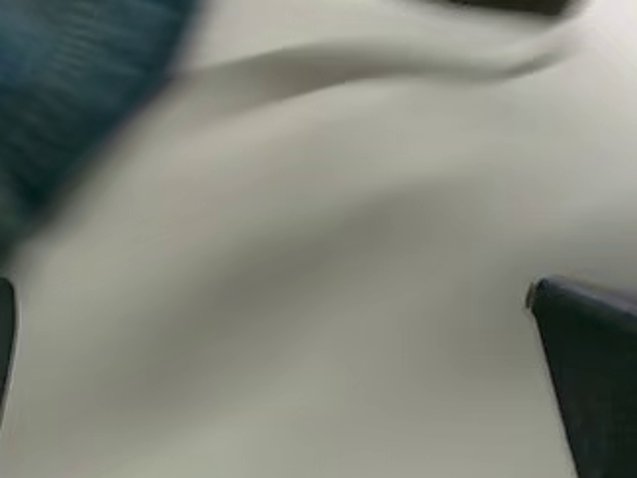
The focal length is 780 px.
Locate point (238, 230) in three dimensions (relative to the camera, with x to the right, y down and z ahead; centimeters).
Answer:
(-2.4, -0.2, 22.5)

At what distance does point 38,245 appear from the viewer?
19.5cm

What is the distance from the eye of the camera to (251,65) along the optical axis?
11.00 inches

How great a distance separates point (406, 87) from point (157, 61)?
9.8 centimetres

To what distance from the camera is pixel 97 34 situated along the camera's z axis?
0.242 meters

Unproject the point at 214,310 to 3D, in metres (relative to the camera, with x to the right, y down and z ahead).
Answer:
(-0.027, 0.019, 0.198)

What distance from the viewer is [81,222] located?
20.7cm

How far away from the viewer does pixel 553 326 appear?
0.324 ft

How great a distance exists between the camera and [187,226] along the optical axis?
220 millimetres

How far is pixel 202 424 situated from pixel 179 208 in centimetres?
7.5

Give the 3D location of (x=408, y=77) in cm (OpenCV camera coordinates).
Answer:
(3.3, -6.1, 30.7)

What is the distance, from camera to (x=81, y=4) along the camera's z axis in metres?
0.247

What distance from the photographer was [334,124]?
10.85 inches

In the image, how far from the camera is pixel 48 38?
0.753 ft
